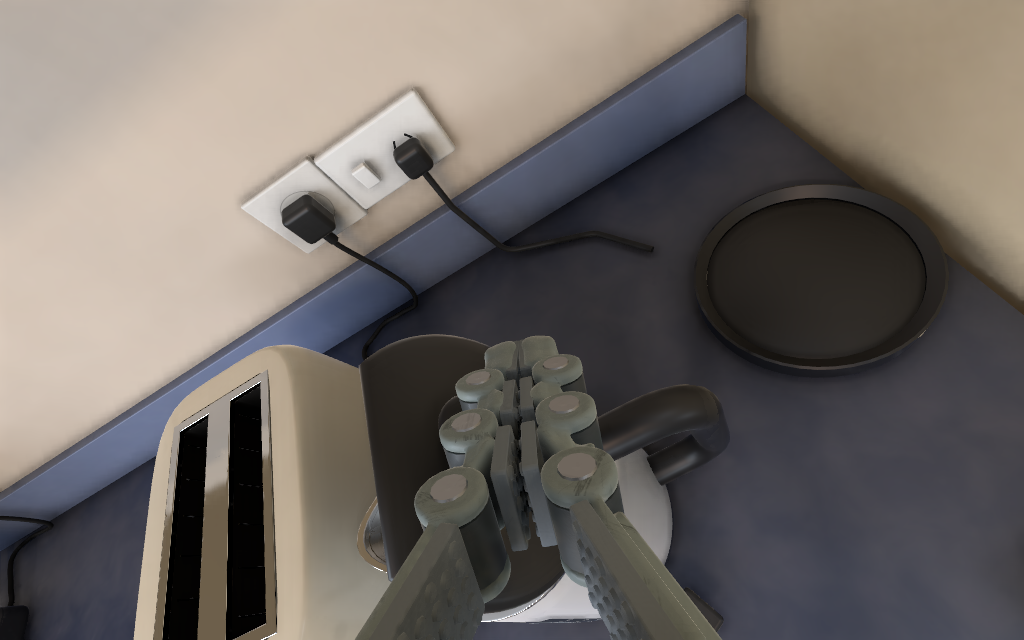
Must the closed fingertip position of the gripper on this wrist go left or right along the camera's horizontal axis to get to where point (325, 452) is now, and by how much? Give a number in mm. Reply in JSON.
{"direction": "left", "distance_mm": 140}

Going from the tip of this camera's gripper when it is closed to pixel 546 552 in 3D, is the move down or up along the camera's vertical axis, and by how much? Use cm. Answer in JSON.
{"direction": "down", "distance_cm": 6.5}

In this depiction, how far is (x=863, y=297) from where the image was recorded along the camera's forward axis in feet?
1.189

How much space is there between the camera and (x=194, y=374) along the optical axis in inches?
22.42

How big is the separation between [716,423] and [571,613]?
0.452ft

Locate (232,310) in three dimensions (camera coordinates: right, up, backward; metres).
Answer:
(-0.329, 0.011, -0.528)

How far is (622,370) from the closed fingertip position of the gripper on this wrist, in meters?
0.307

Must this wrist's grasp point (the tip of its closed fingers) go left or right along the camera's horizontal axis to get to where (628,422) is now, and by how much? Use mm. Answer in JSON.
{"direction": "right", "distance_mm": 54}

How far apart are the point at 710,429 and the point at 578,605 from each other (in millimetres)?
122

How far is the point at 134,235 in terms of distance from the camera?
0.419m

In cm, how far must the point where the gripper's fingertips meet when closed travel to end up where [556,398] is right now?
3.6

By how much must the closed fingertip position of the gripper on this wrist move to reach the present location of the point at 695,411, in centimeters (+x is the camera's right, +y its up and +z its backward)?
(8.7, -2.3, -7.6)

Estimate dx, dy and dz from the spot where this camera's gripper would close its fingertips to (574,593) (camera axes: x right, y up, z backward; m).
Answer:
(0.028, -0.117, -0.081)

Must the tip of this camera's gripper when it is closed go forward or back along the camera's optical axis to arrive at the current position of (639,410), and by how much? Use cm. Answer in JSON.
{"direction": "forward", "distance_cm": 7.7}

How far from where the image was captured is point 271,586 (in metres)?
0.271

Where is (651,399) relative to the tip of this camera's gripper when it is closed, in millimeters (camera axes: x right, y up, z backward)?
(66, -17, -79)

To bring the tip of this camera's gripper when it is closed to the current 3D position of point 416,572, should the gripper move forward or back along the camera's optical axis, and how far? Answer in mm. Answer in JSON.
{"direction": "back", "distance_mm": 74}

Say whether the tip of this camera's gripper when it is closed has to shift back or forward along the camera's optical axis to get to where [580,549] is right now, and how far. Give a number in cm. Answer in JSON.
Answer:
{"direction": "back", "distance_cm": 7.0}

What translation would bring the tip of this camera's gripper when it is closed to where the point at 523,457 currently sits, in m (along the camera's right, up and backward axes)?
(-0.002, -0.007, 0.052)

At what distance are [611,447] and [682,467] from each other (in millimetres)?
139
